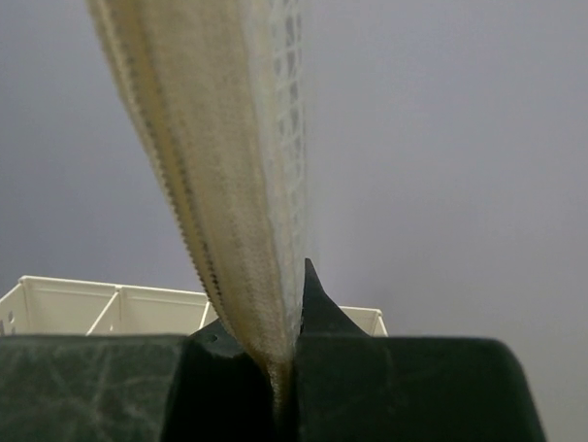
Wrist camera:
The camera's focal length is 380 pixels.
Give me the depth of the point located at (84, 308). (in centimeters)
33.5

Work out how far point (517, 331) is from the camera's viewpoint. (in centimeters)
32.6

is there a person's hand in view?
No, there's no hand in view.

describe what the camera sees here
A dark gripper holds a beige and white piece of fabric close to the camera, with a cream-colored divided container behind it against a plain grayish wall.

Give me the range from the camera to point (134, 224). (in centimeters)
44.8

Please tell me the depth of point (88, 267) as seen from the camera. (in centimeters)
50.2

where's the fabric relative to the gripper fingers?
The fabric is pinched between the two dark gripper fingers.

